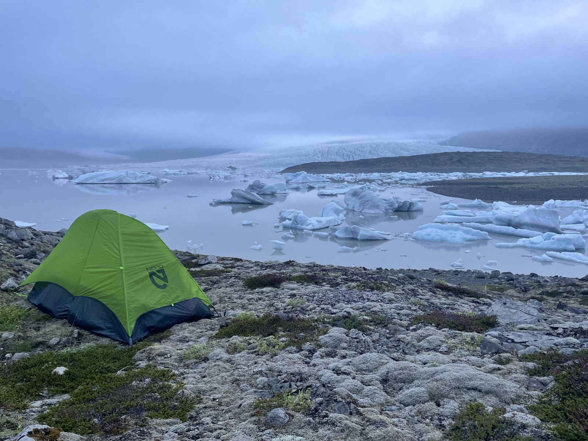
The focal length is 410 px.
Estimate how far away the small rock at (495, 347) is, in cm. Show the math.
Endpoints: (481, 340), (508, 352)
Actual size ≈ 34.1 cm
Size in pixels = √((508 − 481)² + (352 − 340)²) = 30 px
Distance from the camera = focal length × actual size / size in pixels = 410 × 34.1 / 30 = 466.0 cm
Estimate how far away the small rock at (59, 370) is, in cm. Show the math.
Endpoints: (52, 370), (67, 370)
Actual size ≈ 16.4 cm
Size in pixels = 67 − 52 = 15 px
Distance from the camera = focal length × actual size / size in pixels = 410 × 16.4 / 15 = 448.3 cm
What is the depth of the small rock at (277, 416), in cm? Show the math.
Endpoints: (266, 418), (289, 417)
Actual size ≈ 20.1 cm
Size in pixels = √((289 − 266)² + (418 − 417)²) = 23 px
Distance from the camera = focal length × actual size / size in pixels = 410 × 20.1 / 23 = 358.3 cm
